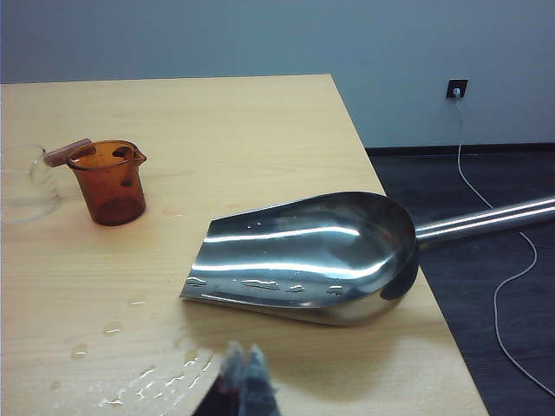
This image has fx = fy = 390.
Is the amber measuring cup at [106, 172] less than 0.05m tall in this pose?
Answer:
no
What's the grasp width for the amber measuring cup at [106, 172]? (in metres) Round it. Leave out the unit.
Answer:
0.05
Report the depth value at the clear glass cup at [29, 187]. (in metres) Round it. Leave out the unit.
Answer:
0.40
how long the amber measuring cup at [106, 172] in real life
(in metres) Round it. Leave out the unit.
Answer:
0.08
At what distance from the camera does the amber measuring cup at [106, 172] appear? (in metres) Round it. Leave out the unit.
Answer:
0.33
